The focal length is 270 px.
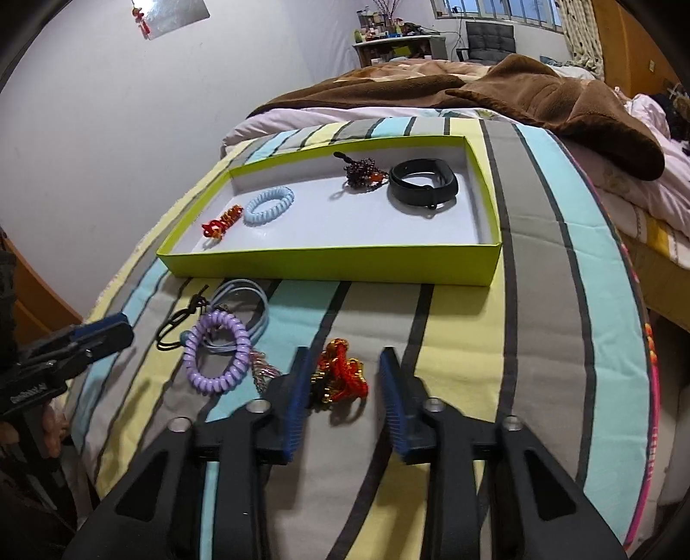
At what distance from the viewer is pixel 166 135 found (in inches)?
36.60

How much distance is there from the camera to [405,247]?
0.433ft

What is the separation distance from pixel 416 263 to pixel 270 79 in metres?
1.793

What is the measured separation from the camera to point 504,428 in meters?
0.062

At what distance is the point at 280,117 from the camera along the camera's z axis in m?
0.597

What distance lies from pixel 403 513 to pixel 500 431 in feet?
0.204

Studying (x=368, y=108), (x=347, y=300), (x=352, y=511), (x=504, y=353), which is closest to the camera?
(x=352, y=511)

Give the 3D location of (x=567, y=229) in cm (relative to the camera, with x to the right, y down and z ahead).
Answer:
(17.0, -4.5, 14.4)

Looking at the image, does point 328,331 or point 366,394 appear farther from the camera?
point 328,331

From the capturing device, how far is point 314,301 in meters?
0.168

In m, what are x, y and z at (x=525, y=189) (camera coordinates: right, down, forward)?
(0.162, -0.089, 0.183)

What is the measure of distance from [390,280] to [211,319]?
12.0cm

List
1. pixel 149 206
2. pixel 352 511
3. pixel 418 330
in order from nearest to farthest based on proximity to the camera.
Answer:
1. pixel 352 511
2. pixel 418 330
3. pixel 149 206

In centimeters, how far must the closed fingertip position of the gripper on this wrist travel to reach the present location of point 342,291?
5.1

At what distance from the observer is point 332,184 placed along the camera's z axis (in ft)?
0.818

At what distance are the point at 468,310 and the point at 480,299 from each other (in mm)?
11

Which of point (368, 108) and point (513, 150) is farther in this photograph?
point (368, 108)

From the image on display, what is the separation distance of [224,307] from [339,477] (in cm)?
14.1

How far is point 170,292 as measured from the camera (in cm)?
22.0

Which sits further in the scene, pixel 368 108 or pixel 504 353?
pixel 368 108

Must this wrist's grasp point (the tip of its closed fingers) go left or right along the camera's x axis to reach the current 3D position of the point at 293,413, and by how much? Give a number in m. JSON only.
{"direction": "left", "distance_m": 0.017}

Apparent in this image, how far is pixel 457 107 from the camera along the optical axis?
442 mm

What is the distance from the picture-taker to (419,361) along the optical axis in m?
0.127

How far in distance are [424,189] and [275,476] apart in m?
0.206

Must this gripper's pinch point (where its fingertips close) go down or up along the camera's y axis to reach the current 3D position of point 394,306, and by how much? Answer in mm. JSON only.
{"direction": "up", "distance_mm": 27}

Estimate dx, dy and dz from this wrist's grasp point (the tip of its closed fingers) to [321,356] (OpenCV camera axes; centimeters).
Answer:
(-1.3, 0.0, 1.0)

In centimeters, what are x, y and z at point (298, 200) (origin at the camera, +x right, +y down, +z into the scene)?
(-4.4, -8.7, 24.6)
